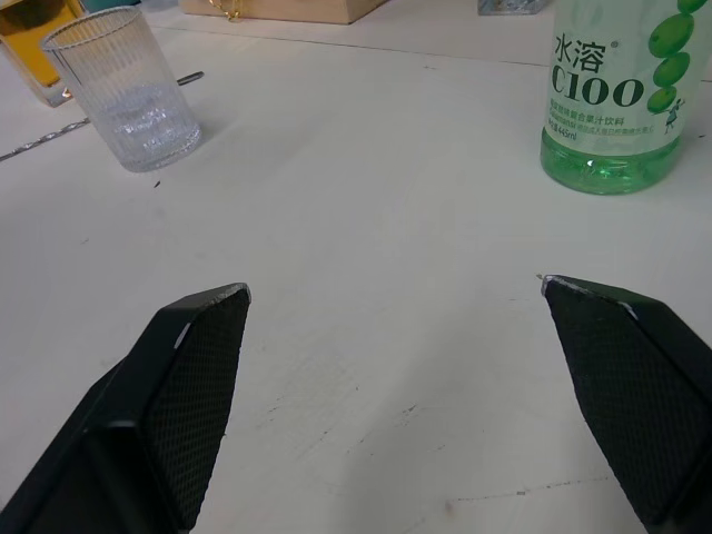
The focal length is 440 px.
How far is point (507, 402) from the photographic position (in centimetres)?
15.1

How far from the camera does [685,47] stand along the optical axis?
0.544 ft

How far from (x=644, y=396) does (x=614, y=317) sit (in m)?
0.014

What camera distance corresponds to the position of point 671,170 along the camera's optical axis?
0.211m

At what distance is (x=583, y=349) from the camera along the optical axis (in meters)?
0.088

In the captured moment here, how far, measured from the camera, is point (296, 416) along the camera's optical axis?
0.539 ft

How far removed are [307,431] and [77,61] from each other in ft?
0.885

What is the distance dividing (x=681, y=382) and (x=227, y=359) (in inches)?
3.00

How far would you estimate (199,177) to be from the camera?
0.304m

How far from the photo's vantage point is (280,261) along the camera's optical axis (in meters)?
0.224

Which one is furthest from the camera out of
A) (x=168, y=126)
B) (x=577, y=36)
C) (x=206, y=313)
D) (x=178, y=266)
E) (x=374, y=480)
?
(x=168, y=126)

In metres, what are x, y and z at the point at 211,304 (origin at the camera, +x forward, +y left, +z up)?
(0.078, 0.026, -0.007)

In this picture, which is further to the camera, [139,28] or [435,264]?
[139,28]

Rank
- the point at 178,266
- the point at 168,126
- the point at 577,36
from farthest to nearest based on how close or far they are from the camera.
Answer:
the point at 168,126 > the point at 178,266 > the point at 577,36

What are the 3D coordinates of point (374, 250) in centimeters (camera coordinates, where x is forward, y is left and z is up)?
(21.6, -0.8, 0.6)

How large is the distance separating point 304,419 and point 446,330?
65 mm

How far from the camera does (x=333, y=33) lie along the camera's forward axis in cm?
44.1

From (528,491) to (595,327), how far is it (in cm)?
7.4

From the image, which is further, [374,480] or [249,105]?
[249,105]

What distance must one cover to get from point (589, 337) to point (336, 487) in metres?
0.098

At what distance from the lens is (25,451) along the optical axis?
17.8 cm

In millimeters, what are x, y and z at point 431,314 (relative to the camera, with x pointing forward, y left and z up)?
(183, -31, -21)

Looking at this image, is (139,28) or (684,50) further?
(139,28)
